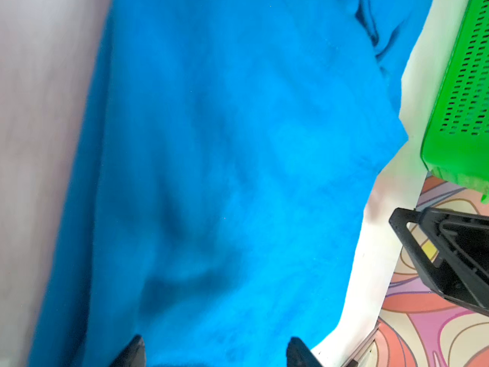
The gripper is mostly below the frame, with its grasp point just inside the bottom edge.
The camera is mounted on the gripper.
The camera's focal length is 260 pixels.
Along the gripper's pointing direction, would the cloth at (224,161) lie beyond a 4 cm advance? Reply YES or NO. NO
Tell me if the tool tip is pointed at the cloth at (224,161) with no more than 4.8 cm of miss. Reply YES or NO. NO
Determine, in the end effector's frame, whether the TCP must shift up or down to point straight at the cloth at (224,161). up
